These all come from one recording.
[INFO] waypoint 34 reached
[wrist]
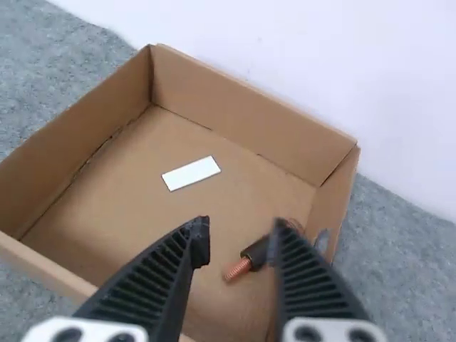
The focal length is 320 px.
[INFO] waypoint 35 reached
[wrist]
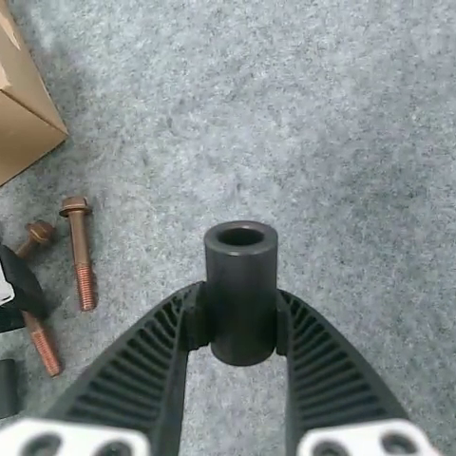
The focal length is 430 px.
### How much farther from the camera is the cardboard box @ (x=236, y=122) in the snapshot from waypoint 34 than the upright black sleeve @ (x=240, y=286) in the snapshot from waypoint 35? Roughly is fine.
7 inches

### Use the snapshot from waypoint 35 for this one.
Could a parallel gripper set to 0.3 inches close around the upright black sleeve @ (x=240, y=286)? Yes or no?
no

